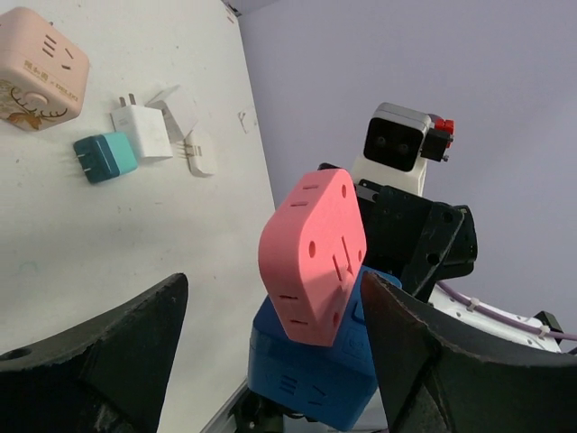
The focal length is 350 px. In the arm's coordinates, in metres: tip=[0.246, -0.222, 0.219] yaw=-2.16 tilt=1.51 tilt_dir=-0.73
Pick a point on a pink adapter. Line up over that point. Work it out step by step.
Pink adapter: at (313, 243)
Going straight down, the gripper lands at: (274, 277)
Offset right in the image ≈ -0.019 m (measured parallel to the ground, though from here the point appears right of the landing spot)
Offset up in the image ≈ 0.002 m
Image right, in the arm's axes = (cos(yaw), sin(yaw)) = (cos(-2.16), sin(-2.16)) = (-0.556, -0.831)
Image up, in the arm's axes = (-sin(yaw), cos(yaw)) = (0.831, -0.556)
Move = offset right × image right + offset up × image up = -0.019 × (-0.556, -0.831) + 0.002 × (0.831, -0.556) = (0.012, 0.015) m
New position = tip + move = (0.246, -0.222) + (0.012, 0.015) = (0.258, -0.207) m
Distance to move = √(0.012² + 0.015²) = 0.019 m
Lined up to begin with (within 0.02 m)? 0.019 < 0.02, so yes
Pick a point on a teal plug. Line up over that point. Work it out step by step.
Teal plug: at (105, 155)
Going straight down, the gripper lands at: (274, 277)
Offset right in the image ≈ 0.030 m (measured parallel to the ground, though from here the point appears left of the landing spot)
Offset up in the image ≈ 0.162 m
Image right, in the arm's axes = (cos(yaw), sin(yaw)) = (cos(-2.16), sin(-2.16)) = (-0.556, -0.831)
Image up, in the arm's axes = (-sin(yaw), cos(yaw)) = (0.831, -0.556)
Move = offset right × image right + offset up × image up = 0.030 × (-0.556, -0.831) + 0.162 × (0.831, -0.556) = (0.118, -0.115) m
New position = tip + move = (0.246, -0.222) + (0.118, -0.115) = (0.364, -0.337) m
Distance to move = √(0.118² + (-0.115)²) = 0.165 m
Lined up to begin with (within 0.02 m)? 0.165 ≥ 0.02, so no
